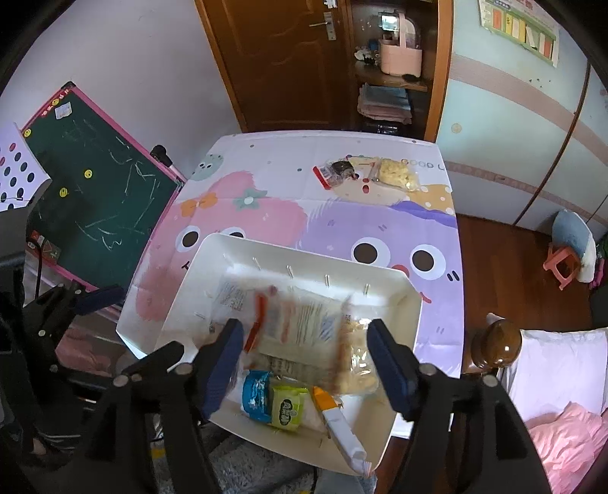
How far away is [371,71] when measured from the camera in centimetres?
74.1

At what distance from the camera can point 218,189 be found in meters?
0.510

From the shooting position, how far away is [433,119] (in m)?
0.689

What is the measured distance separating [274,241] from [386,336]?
0.334m

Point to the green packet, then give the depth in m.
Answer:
(287, 409), 0.252 m

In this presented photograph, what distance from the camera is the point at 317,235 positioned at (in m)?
0.405

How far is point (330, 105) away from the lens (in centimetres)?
126.5

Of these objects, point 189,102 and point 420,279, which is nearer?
point 420,279

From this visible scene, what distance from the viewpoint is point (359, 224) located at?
0.402m

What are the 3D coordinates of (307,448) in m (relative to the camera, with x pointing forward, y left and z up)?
(0.215, -0.003, -0.226)

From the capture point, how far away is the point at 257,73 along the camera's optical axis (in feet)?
3.703

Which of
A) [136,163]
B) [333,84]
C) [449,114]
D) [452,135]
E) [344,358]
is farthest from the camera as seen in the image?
[333,84]

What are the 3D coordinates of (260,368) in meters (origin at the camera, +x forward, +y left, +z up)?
(0.294, 0.061, -0.148)

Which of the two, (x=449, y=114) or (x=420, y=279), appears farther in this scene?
(x=449, y=114)

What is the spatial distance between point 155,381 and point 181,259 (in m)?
0.415

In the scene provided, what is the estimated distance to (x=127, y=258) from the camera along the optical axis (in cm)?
58.5

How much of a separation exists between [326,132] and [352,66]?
3.010 ft

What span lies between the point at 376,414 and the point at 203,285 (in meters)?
0.313
